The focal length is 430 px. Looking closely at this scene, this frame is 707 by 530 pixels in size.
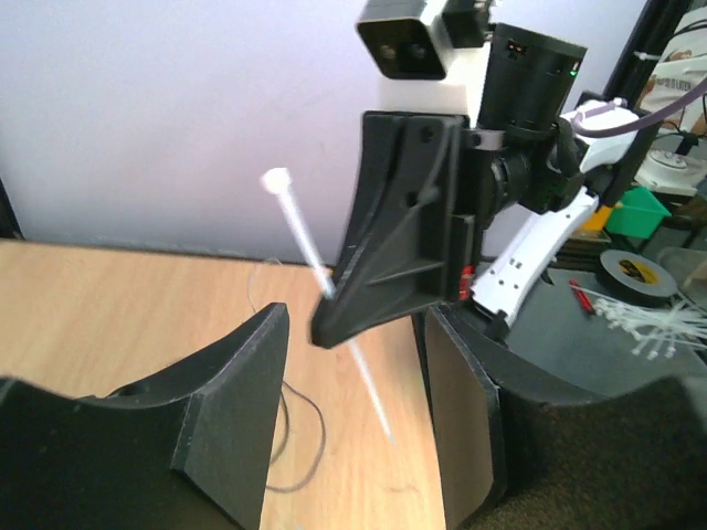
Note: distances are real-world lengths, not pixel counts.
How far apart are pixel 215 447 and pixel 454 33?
0.209 metres

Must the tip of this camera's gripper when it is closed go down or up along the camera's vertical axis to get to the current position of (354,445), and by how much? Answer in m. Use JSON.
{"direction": "down", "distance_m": 0.204}

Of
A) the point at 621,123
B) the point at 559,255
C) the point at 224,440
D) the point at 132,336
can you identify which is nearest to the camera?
the point at 224,440

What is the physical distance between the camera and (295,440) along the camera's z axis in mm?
530

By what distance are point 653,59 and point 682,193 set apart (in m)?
0.809

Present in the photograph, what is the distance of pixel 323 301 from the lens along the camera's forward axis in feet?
0.675

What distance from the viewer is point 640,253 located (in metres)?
1.050

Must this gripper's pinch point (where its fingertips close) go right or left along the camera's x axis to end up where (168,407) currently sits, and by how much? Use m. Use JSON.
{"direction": "left", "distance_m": 0.018}

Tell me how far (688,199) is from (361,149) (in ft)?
4.649

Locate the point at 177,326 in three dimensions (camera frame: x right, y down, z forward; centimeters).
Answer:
(-26.3, 8.9, 64.1)

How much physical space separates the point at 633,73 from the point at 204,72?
25.30 inches

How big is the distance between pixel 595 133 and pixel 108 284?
27.36 inches

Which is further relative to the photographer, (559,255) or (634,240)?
(634,240)

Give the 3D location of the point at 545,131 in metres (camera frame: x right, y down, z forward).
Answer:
(0.120, -0.084, 0.269)

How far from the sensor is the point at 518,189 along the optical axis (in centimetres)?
29.9

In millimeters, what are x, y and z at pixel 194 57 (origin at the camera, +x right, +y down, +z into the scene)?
(-234, -307, 631)

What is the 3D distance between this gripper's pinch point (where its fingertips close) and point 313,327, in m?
0.055

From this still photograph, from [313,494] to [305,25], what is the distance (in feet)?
2.011

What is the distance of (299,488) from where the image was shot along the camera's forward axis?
48.5cm

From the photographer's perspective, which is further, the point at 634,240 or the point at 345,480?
the point at 634,240

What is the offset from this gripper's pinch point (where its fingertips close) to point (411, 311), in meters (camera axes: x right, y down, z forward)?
(0.037, 0.007, 0.085)

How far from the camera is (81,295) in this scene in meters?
0.661

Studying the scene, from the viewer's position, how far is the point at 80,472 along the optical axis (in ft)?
0.141

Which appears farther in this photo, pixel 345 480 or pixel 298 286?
pixel 298 286

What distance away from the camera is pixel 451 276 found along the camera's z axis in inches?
9.45

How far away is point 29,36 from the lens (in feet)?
1.978

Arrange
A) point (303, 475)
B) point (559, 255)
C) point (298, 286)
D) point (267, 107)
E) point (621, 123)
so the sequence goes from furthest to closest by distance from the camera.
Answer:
point (559, 255)
point (298, 286)
point (267, 107)
point (303, 475)
point (621, 123)
